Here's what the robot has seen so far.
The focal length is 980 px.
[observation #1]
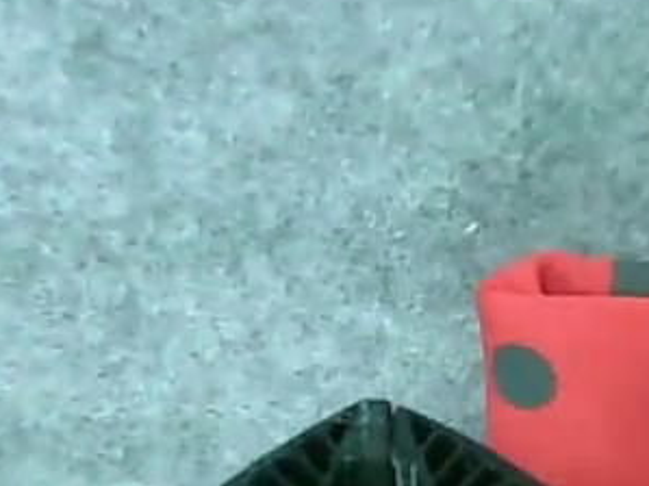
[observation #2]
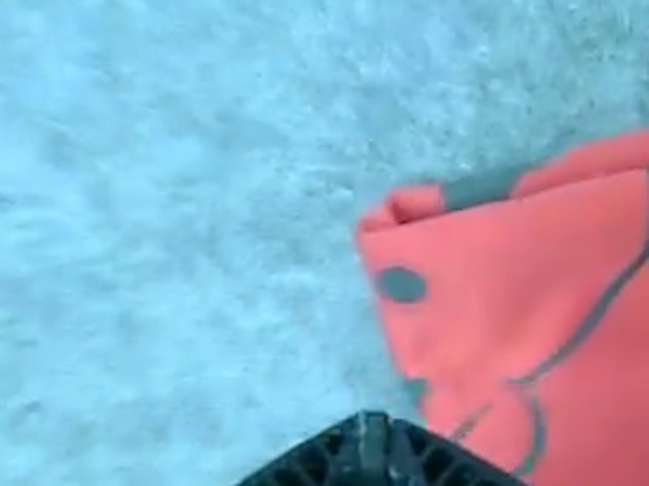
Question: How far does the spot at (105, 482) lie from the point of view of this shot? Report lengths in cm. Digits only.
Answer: 21.5

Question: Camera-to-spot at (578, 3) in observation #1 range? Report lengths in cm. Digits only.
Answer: 13.4

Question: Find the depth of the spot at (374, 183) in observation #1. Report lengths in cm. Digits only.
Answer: 14.1

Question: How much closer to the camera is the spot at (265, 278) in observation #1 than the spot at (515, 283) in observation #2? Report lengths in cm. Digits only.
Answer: 4.2

